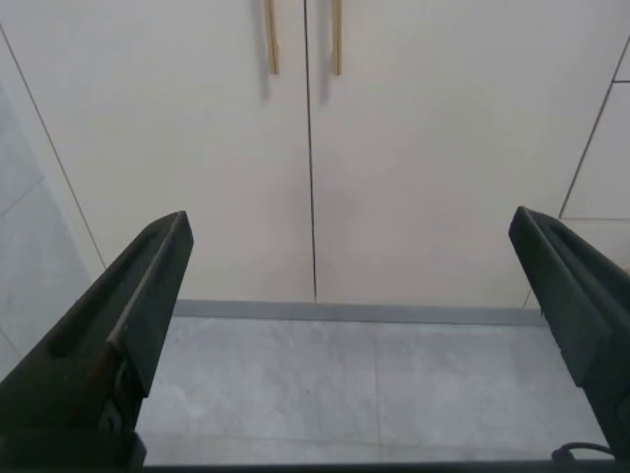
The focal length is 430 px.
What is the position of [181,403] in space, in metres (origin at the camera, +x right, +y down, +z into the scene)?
(-0.261, 0.327, 0.829)

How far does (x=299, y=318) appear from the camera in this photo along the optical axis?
967mm

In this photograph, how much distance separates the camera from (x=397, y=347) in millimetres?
904

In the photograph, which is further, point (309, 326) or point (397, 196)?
point (309, 326)

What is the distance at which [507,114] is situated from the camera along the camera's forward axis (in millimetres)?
595

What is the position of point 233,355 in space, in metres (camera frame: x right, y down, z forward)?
(-0.174, 0.254, 0.906)

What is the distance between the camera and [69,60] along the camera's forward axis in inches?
23.10

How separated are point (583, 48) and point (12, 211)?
828 millimetres

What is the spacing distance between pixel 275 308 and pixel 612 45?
2.422ft

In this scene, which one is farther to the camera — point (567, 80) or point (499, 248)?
point (499, 248)

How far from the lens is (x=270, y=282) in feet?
2.75

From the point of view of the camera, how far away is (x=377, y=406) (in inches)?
32.03

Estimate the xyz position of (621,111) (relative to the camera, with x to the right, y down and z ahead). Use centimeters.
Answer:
(42.7, -17.3, 58.3)

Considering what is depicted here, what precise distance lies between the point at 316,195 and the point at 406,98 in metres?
0.21

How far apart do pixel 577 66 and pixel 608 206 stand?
0.26 m

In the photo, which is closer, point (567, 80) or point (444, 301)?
point (567, 80)

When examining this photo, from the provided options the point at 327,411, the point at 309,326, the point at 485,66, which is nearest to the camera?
the point at 485,66

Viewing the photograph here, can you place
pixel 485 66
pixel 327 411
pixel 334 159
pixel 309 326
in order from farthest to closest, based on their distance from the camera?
1. pixel 309 326
2. pixel 327 411
3. pixel 334 159
4. pixel 485 66

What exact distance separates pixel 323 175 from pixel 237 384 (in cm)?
46.6

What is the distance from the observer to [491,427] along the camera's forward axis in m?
0.78

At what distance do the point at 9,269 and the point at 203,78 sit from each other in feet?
1.33

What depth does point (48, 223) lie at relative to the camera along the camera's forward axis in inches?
28.36

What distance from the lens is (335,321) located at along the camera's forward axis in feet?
3.15
